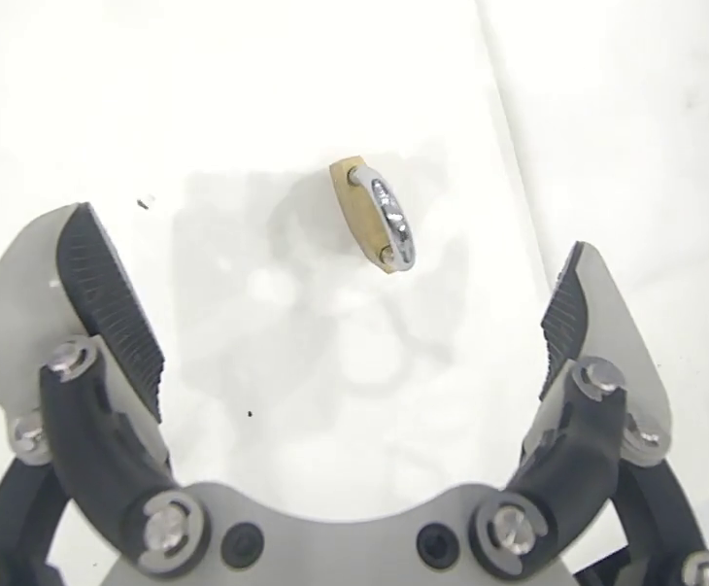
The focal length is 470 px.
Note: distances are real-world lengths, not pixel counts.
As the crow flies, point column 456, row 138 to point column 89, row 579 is 256 millimeters.
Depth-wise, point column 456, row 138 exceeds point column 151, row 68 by 28 millimeters.
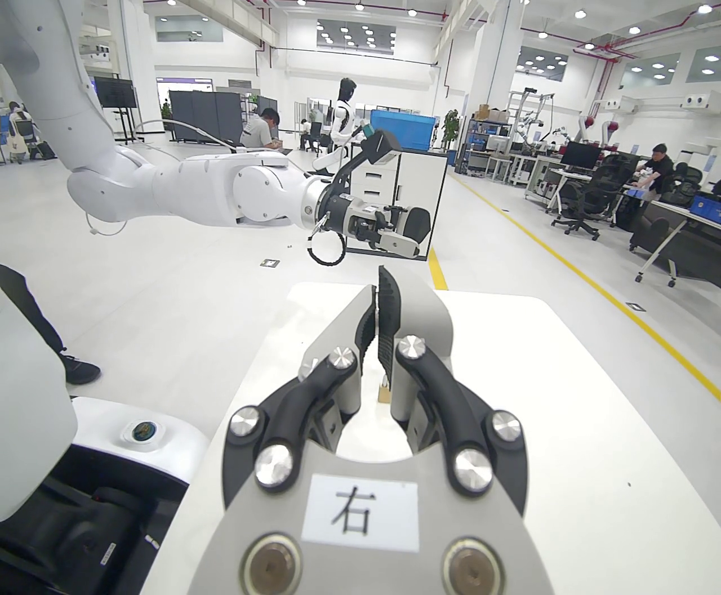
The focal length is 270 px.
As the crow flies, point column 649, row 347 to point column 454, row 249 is 1769 millimeters.
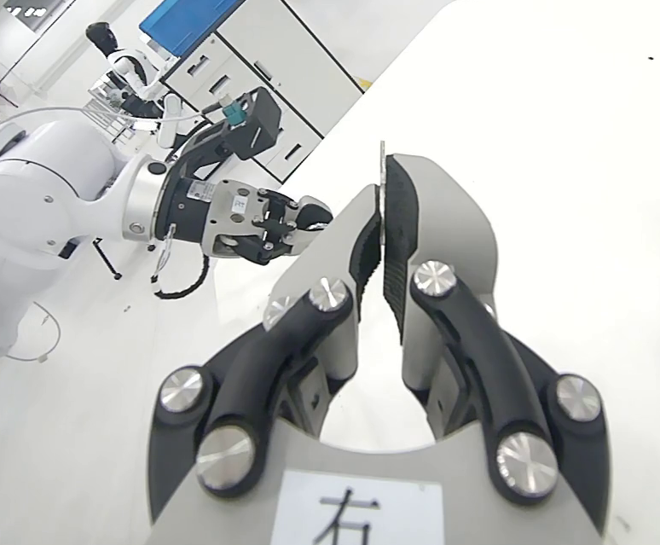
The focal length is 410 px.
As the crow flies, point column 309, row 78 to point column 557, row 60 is 2096 millimeters.
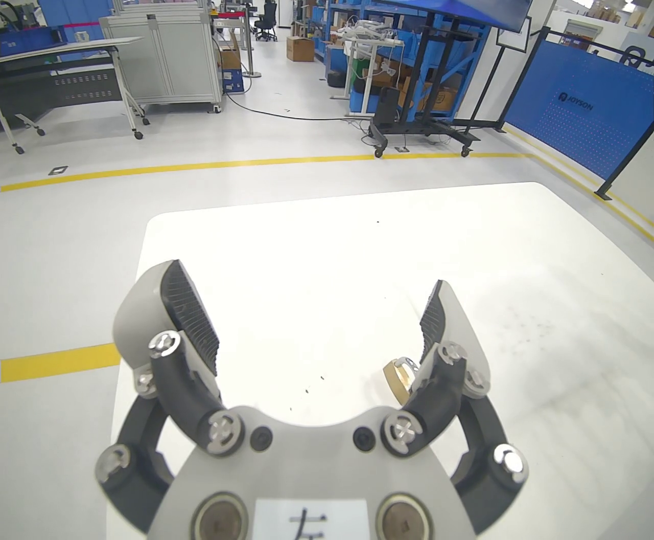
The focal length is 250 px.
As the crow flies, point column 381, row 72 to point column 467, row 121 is 1292 millimeters.
